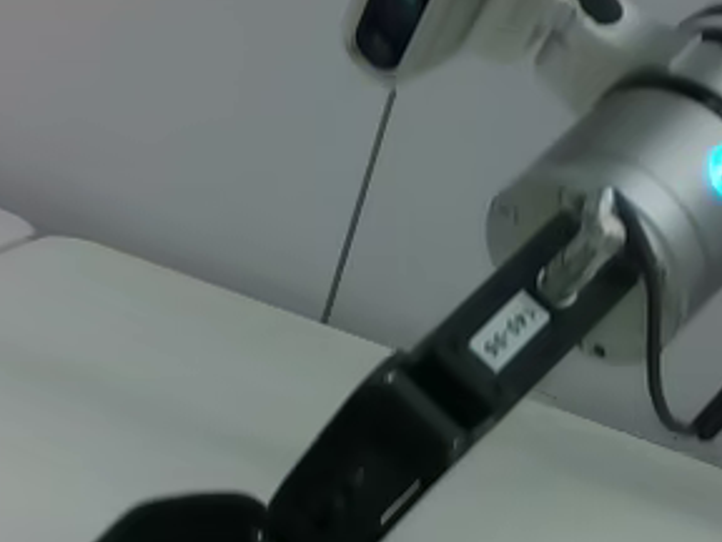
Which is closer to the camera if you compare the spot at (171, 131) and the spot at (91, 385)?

The spot at (91, 385).

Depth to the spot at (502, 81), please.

83.6 cm.

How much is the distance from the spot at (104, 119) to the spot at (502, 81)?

23.1 cm.

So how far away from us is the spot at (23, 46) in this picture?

89.1 cm.

